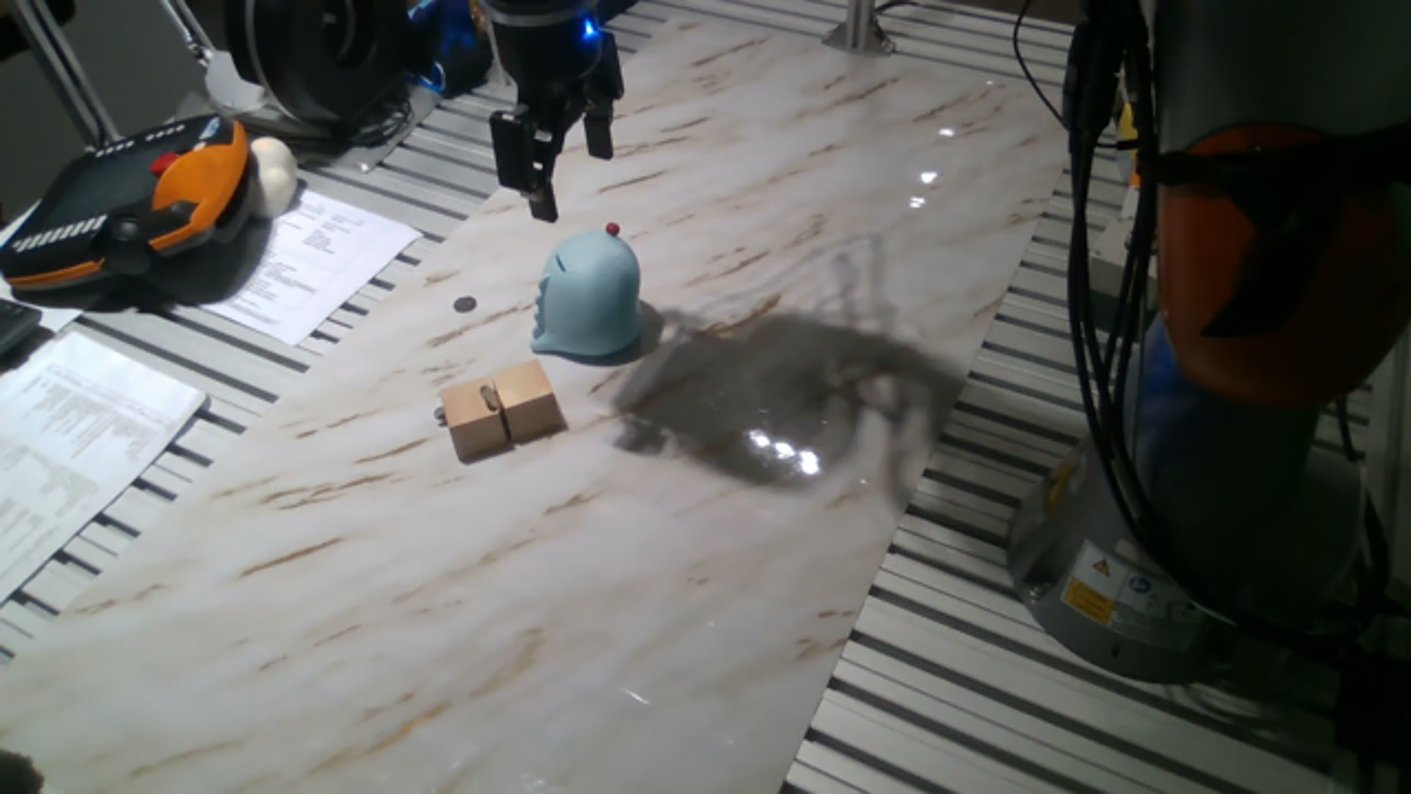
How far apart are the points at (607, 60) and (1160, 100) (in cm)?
43.9
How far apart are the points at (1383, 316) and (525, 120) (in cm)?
53.3
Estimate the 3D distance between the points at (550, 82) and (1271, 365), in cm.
50.4
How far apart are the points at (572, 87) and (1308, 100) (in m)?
0.495
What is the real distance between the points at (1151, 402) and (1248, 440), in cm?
13.5
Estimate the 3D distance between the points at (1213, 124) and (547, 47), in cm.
43.1
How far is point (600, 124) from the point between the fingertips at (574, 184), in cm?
5.4
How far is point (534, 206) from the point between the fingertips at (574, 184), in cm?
5.8
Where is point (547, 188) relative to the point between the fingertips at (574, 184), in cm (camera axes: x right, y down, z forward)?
-1.3, 1.5, -5.5
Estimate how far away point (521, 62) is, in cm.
71.6
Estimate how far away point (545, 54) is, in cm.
70.7
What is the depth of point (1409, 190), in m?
0.455
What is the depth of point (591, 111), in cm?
83.0
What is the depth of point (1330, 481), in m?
0.653
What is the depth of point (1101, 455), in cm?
69.8
